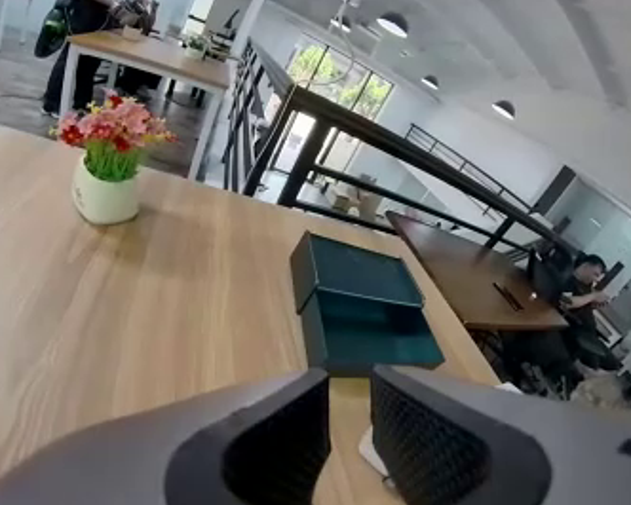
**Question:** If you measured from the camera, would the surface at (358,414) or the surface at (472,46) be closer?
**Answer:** The surface at (358,414).

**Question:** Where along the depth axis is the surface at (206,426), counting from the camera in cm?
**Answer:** Roughly 7 centimetres.

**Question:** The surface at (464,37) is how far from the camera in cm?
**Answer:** Roughly 411 centimetres.

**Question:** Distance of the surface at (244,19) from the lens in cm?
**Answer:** Roughly 382 centimetres.

